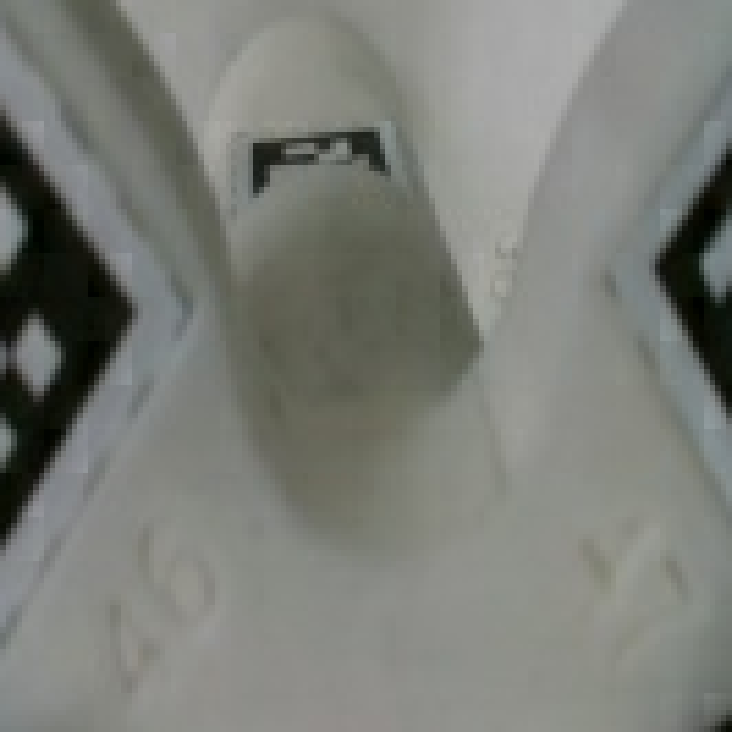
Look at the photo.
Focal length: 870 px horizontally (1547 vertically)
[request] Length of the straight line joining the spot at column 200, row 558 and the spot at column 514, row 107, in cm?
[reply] 10.1cm
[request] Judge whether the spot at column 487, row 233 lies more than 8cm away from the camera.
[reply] yes
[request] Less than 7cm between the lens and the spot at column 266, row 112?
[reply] no
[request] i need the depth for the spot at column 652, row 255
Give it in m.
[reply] 0.051m
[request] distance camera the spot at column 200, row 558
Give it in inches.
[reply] 2.1in
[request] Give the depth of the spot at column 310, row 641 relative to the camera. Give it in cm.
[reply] 5.5cm
